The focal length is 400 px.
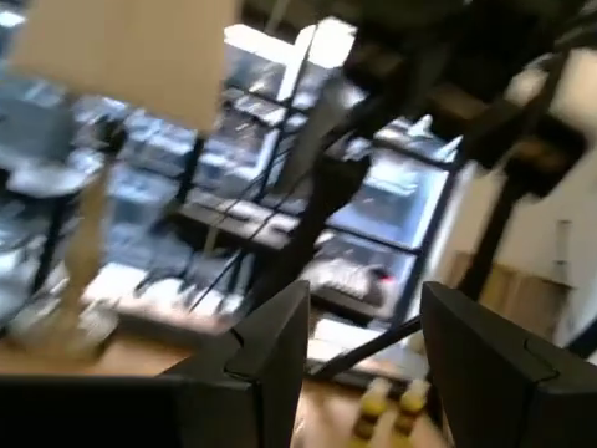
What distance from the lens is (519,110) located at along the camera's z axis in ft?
0.87

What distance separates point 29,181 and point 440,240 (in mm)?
3035

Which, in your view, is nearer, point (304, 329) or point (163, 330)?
point (304, 329)

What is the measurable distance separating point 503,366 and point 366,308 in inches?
42.06

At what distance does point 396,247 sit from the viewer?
3626 mm

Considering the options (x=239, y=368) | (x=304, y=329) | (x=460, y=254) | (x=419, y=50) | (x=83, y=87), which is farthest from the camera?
(x=460, y=254)

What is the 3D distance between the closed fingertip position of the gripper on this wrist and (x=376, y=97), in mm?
236

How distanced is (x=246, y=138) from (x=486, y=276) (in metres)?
2.64

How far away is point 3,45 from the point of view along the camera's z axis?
2.98 metres

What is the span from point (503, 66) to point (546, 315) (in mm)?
4026

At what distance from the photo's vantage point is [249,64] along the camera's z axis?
313.3 centimetres

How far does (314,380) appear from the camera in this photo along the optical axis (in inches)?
29.56

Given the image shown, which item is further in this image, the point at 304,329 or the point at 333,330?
the point at 333,330

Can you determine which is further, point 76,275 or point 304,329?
point 76,275

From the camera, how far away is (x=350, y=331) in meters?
1.13

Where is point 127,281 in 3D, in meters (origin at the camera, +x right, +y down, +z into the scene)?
(-1.222, 0.417, 2.973)

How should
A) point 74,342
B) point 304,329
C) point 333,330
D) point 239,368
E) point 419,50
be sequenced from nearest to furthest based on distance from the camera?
point 239,368
point 304,329
point 419,50
point 74,342
point 333,330

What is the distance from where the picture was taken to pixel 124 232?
127.96 inches

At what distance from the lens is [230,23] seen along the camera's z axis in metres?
0.56

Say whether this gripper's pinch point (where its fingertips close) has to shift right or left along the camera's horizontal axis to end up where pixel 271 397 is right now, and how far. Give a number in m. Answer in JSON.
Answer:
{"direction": "left", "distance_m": 0.022}

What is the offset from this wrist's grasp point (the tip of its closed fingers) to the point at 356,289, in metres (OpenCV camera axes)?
(0.158, 0.177, 1.094)

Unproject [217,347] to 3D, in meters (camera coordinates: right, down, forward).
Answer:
(-0.014, 0.021, 0.069)

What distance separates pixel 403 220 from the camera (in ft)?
11.86

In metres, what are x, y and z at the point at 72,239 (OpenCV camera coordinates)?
(-0.316, 0.022, 0.586)

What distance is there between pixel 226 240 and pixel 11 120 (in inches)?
100.35

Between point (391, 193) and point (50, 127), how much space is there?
2669 millimetres

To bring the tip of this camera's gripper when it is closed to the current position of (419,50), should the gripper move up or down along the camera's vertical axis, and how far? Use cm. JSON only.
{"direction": "up", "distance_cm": 14.2}
